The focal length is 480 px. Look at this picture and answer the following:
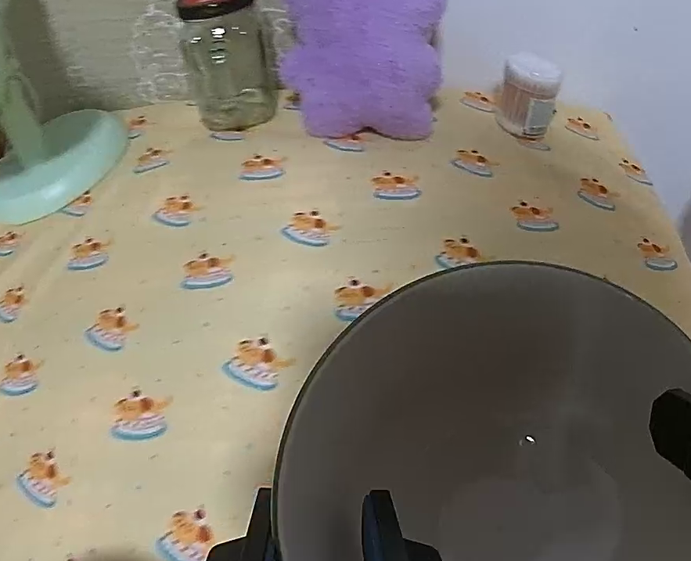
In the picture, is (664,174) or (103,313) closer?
(103,313)

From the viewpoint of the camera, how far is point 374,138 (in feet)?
1.431

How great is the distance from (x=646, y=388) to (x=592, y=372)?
0.059 ft

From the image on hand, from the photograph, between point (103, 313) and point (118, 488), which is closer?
point (118, 488)

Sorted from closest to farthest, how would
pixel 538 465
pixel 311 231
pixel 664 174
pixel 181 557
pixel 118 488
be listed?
pixel 538 465
pixel 181 557
pixel 118 488
pixel 311 231
pixel 664 174

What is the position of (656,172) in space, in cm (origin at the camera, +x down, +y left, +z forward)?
(-17.4, -43.5, 56.8)

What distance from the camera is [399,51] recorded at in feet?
1.210

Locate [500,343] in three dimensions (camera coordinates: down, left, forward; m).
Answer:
(0.017, -0.045, 0.134)

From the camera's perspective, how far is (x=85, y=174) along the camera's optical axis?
1.367 feet

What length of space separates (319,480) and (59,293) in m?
0.326

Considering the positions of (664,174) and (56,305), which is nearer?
(56,305)

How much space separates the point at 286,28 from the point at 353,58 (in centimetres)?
12.9

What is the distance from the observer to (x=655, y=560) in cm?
10.2

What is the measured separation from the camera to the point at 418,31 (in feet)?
1.207

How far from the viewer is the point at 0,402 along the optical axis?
281 millimetres

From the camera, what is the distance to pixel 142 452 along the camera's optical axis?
0.260 meters

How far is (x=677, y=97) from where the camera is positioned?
1.543 ft

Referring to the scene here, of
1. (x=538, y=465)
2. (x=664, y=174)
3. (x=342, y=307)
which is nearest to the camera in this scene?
(x=538, y=465)

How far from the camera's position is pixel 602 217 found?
14.86 inches

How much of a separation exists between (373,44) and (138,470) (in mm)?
360

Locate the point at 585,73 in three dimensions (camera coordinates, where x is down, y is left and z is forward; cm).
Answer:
(-25.2, -27.4, 47.2)

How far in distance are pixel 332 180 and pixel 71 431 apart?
279 mm

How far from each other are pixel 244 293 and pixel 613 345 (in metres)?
0.253
